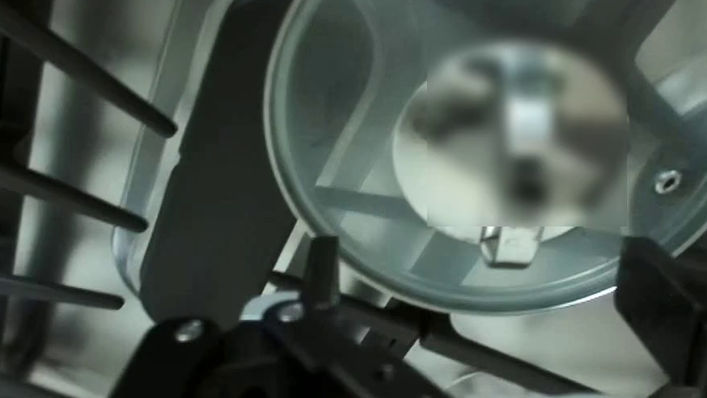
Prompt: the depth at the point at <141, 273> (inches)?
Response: It's 13.5 inches away.

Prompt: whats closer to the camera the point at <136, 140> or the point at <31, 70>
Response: Should be the point at <31, 70>.

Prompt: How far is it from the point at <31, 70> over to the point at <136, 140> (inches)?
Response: That's roughly 3.1 inches.

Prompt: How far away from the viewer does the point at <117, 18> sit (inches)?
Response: Maybe 11.4 inches.

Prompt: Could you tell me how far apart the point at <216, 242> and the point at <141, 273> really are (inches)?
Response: Somewhere around 2.1 inches.

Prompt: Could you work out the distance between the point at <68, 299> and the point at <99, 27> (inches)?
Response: Just about 5.3 inches.

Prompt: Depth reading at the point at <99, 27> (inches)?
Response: Somewhere near 11.5 inches.

